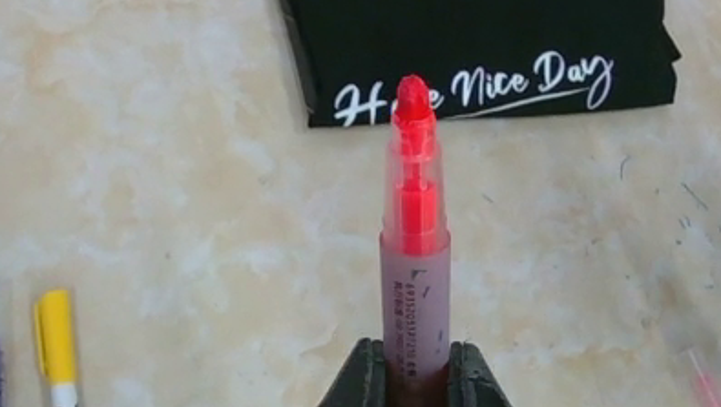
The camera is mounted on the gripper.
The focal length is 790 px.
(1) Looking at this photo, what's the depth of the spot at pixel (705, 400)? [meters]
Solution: around 0.442 meters
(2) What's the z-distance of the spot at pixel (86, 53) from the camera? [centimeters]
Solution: around 41.4 centimeters
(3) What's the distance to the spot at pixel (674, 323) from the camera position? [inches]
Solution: around 18.0 inches
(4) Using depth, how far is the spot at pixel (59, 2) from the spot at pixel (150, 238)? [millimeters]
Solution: around 134 millimeters
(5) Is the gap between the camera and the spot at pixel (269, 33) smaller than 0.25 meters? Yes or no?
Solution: no
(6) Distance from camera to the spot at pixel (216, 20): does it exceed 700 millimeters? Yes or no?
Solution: no
